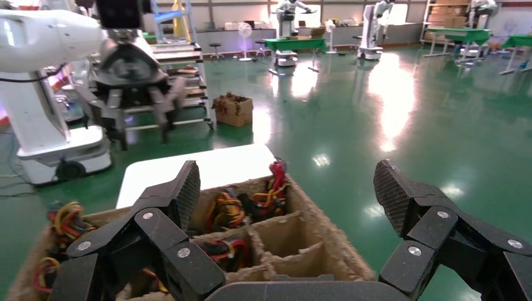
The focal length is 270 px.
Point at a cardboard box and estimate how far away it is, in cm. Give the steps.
Pixel: (233, 106)
Edge pixels: (213, 103), (251, 114)
Apparent size = √((251 − 213)² + (114 − 103)²) = 40 px
True size ≈ 46.2 cm
Distance from the camera = focal length × true size ÷ apparent size = 270 × 46.2 ÷ 40 = 311.9 cm
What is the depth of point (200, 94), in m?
2.89
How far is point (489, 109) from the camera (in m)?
3.60
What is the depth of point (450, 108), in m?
3.63
